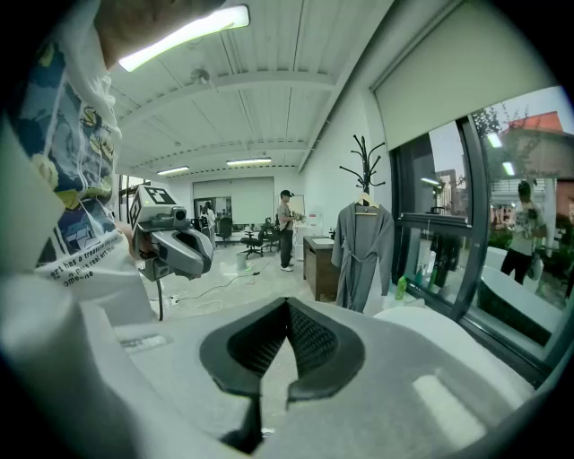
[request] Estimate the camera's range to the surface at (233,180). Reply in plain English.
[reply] Somewhere near 4.63 m.
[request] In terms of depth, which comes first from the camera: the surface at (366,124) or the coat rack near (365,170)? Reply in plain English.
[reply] The closer one is the coat rack near (365,170).
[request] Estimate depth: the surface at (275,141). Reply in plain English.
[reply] It's about 3.02 m away.
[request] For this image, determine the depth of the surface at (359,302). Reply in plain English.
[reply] I'd say 0.88 m.
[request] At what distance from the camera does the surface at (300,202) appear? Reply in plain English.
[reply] That's 4.75 m.
